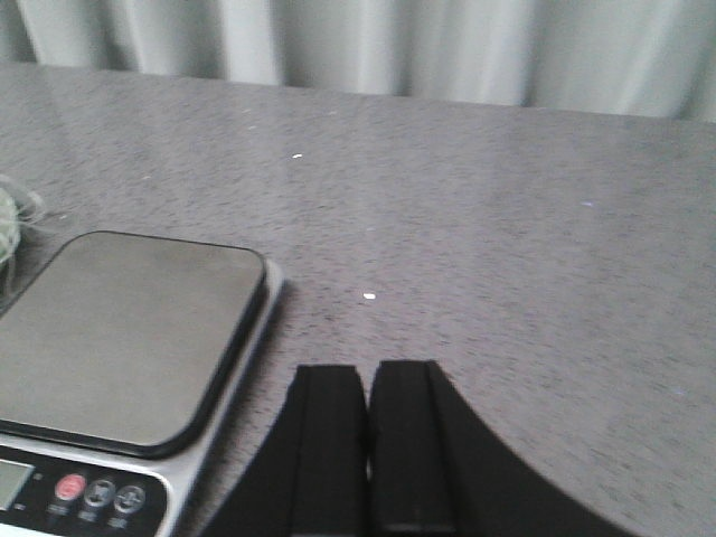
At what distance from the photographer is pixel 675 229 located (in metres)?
0.43

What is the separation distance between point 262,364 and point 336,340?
1.87 inches

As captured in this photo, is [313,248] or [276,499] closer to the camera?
[276,499]

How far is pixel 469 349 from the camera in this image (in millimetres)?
340

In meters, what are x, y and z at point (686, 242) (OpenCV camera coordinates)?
(0.249, -0.010, 0.418)

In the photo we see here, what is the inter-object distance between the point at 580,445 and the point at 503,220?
19.4 centimetres

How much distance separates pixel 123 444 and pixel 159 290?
0.10 metres

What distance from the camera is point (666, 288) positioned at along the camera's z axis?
380mm

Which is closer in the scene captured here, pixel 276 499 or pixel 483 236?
pixel 276 499

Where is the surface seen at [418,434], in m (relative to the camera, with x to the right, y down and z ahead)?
(0.010, 0.028, 0.087)

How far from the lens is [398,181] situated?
0.48 m

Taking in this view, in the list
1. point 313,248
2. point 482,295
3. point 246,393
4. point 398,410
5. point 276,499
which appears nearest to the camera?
point 276,499

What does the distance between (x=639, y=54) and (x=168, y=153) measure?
459 mm

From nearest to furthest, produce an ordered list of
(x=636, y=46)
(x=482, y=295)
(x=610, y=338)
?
1. (x=610, y=338)
2. (x=482, y=295)
3. (x=636, y=46)

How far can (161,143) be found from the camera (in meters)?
0.53

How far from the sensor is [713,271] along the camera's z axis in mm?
393

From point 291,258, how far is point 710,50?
458 mm

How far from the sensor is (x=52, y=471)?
256mm

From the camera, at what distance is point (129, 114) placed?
568mm

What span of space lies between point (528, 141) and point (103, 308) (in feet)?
1.32

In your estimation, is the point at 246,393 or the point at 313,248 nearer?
the point at 246,393

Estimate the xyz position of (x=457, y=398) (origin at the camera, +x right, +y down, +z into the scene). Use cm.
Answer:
(1.7, 2.4, 9.4)

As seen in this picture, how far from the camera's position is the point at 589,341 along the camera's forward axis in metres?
0.34
